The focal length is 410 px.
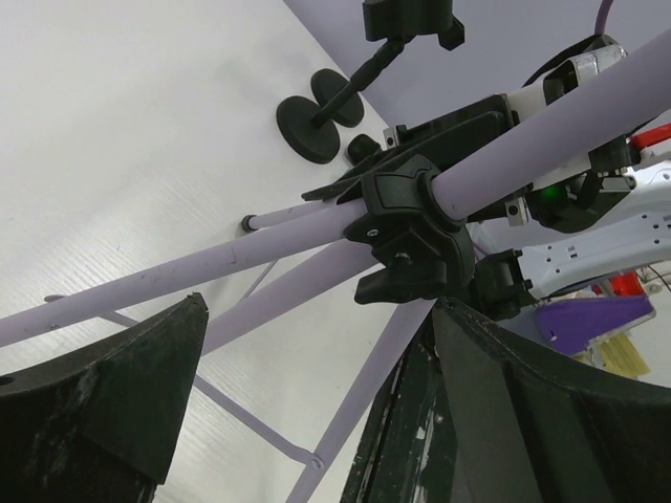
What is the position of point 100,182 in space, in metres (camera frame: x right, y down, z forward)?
(-0.218, -0.067, 0.372)

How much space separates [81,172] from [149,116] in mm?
107

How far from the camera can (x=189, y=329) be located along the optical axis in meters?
0.134

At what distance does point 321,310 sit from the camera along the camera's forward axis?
0.491 meters

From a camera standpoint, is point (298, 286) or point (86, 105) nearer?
point (298, 286)

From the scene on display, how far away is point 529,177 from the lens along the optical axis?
0.138 m

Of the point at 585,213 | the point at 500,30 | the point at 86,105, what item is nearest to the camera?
the point at 585,213

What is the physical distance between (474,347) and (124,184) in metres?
0.379

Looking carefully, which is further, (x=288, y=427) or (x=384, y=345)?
(x=288, y=427)

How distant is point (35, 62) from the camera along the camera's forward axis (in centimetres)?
37.5

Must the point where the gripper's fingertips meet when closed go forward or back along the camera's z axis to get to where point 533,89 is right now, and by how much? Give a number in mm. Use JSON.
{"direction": "forward", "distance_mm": 81}

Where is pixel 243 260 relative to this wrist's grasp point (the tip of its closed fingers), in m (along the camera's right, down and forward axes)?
(-0.031, -0.017, 0.014)

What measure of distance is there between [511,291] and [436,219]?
17.55 inches

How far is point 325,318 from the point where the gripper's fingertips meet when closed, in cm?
34.6

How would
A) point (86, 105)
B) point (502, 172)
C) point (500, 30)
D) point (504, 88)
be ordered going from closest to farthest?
point (502, 172)
point (86, 105)
point (500, 30)
point (504, 88)

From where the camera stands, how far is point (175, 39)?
506 millimetres

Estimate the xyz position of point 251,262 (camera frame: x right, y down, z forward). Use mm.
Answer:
(-35, 2, 164)

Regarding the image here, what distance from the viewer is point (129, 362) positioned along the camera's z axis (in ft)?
0.312

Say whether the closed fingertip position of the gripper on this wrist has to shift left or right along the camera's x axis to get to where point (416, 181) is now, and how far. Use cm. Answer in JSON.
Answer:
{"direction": "right", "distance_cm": 3.6}

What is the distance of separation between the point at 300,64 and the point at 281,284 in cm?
56.0

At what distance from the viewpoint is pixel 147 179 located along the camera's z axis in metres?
0.405

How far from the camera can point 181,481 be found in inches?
12.62

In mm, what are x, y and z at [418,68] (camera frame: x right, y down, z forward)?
(146, -341, 741)

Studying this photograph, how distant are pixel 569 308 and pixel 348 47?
2.255ft

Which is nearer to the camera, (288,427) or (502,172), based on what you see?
(502,172)

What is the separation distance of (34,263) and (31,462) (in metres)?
0.310

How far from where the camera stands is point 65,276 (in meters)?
0.323
